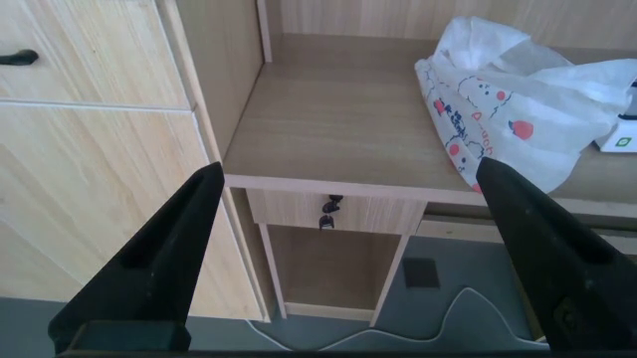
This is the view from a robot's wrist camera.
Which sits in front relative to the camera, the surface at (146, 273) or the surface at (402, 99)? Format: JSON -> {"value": "surface at (146, 273)"}
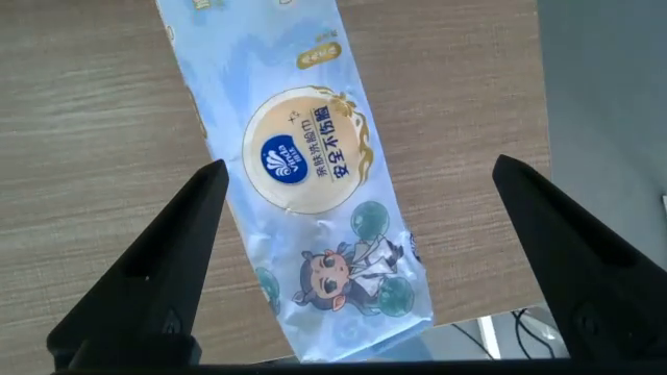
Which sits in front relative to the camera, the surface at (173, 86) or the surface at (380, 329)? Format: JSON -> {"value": "surface at (380, 329)"}
